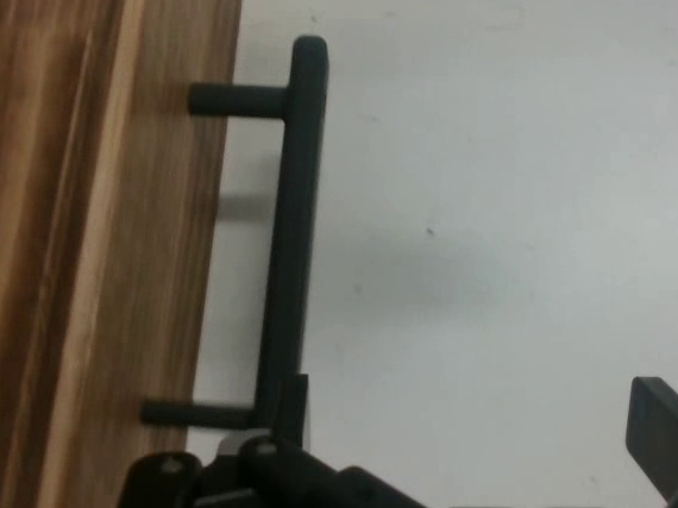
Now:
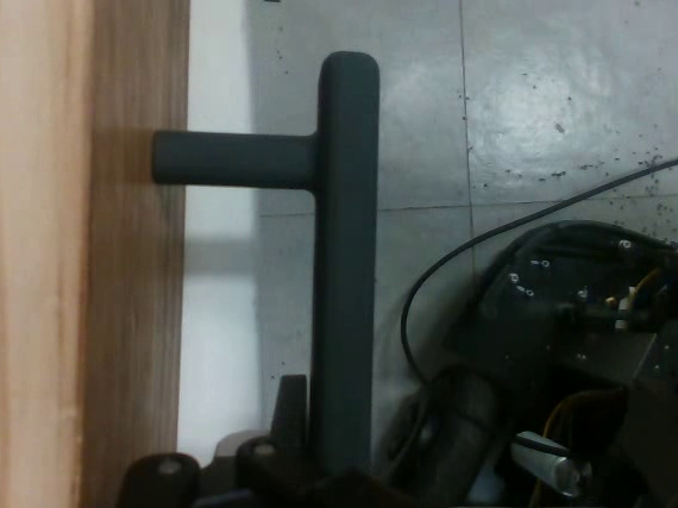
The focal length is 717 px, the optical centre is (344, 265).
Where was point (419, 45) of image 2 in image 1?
out of view
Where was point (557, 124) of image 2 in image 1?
out of view
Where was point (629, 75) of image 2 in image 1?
out of view
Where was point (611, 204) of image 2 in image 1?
out of view
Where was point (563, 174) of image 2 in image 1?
out of view
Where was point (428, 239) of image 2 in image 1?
out of view
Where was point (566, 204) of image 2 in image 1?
out of view
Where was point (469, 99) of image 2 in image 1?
out of view
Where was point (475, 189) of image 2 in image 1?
out of view
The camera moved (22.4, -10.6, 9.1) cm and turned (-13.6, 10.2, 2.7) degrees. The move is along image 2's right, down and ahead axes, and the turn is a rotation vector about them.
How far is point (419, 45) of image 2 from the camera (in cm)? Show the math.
In image 1: out of view, so can't triangulate
Depth ≈ 82.1 cm
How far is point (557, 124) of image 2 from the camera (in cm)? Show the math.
In image 1: out of view, so can't triangulate
Depth ≈ 83.2 cm
